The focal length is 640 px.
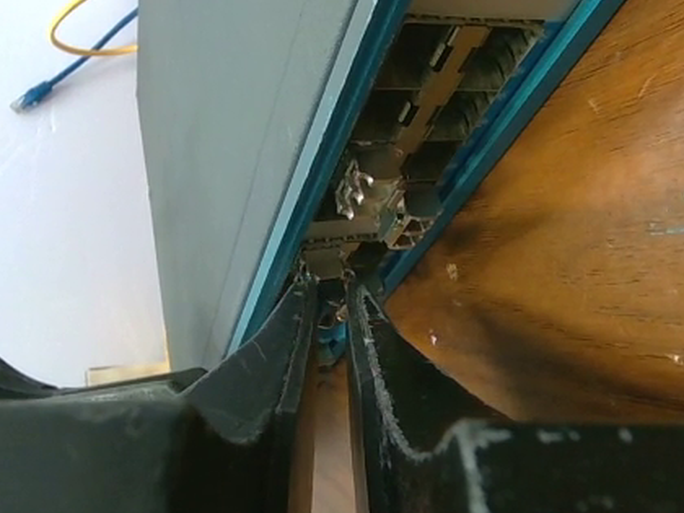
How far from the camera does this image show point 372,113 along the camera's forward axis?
111 mm

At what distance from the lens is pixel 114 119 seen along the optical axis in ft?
2.141

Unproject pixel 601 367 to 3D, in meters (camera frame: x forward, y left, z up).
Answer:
(0.110, -0.044, -0.019)

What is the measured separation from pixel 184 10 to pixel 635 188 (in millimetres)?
185

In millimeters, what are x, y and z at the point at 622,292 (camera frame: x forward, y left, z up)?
(103, -45, -6)

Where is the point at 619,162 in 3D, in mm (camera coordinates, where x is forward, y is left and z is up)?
(100, -44, 15)

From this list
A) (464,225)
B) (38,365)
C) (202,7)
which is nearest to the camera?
(464,225)

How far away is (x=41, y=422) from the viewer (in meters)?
0.035

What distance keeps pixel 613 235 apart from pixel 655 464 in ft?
0.256

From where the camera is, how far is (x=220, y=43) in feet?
0.568

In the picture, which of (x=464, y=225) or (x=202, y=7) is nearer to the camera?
(x=464, y=225)

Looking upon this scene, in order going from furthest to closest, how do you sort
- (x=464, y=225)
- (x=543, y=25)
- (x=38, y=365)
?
(x=38, y=365), (x=464, y=225), (x=543, y=25)

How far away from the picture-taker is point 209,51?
190mm

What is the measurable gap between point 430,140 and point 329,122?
0.028 meters

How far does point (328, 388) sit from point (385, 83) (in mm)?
167

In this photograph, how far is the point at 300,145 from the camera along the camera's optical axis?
114 mm

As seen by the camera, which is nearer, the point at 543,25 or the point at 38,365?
the point at 543,25

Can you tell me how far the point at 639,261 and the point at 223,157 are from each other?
11.8cm

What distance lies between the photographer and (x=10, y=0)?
620 mm

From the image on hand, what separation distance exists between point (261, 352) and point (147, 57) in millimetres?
312

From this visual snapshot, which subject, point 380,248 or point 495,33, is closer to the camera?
point 495,33

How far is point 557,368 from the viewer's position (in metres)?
0.121

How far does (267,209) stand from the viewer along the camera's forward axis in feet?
0.456
